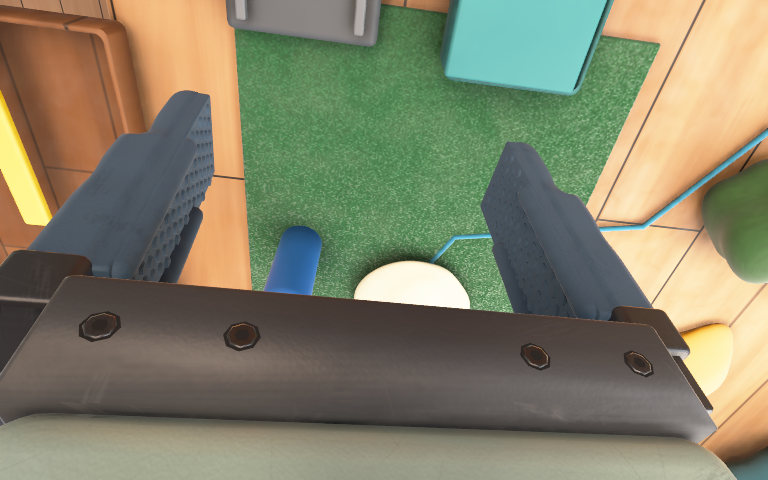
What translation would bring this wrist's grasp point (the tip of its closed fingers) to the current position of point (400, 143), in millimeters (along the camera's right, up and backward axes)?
(24, 65, -280)

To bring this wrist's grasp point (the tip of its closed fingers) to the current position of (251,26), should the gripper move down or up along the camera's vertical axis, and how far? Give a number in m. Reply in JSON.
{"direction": "up", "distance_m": 0.140}

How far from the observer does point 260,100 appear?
1.336 ft

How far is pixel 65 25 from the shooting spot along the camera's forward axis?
1.128ft

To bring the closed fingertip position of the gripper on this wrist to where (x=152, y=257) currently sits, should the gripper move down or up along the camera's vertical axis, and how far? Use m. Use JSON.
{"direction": "down", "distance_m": 0.032}

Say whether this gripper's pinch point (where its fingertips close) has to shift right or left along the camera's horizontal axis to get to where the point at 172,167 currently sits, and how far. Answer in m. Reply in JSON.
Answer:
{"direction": "left", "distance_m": 0.041}

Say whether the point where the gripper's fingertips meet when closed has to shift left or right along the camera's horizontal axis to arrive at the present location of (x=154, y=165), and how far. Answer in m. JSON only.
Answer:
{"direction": "left", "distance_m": 0.044}

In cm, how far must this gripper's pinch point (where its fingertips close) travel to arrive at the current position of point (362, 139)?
28.7

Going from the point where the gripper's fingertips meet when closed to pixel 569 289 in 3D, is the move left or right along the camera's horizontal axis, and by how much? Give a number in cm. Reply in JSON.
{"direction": "right", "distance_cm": 5.0}

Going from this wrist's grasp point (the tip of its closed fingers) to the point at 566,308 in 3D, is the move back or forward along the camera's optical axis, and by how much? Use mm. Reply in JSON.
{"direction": "back", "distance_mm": 45}

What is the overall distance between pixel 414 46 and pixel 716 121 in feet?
0.971

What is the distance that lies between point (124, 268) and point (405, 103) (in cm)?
35.9

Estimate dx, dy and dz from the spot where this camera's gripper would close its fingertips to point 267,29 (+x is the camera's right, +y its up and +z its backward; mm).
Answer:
(-84, 139, -202)

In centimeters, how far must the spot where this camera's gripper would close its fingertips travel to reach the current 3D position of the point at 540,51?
24.4

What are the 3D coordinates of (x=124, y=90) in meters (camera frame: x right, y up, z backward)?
(-0.222, 0.128, -0.381)

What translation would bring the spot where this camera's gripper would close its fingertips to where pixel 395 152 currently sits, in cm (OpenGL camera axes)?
(1.9, 5.7, -28.6)

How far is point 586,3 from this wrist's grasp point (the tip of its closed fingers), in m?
0.257

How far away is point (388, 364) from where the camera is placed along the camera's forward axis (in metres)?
0.062

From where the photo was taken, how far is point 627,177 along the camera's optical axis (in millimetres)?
456

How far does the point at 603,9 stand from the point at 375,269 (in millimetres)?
319
